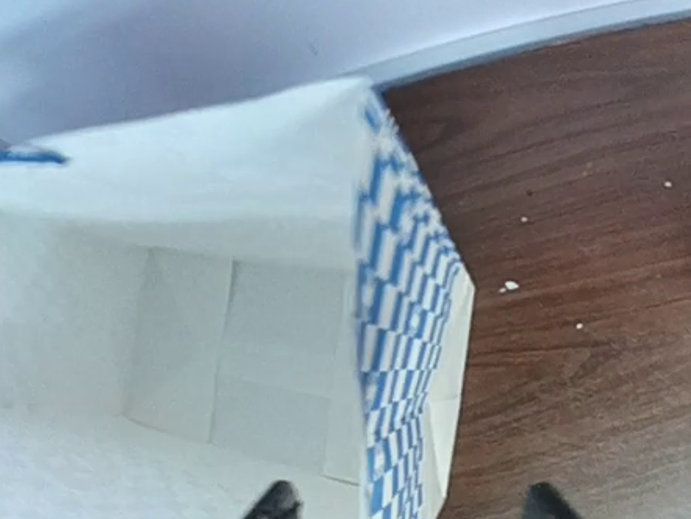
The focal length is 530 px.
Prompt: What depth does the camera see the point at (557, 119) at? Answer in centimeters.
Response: Roughly 35.7 cm from the viewpoint.

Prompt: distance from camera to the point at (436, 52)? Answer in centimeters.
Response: Around 40.3 cm.

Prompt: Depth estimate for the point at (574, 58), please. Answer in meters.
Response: It's 0.361 m away.

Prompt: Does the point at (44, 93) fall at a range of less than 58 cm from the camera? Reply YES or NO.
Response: YES.

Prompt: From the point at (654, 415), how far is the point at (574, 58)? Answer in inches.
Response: About 10.7 in apart.

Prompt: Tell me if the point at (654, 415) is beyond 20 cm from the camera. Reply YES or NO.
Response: YES.

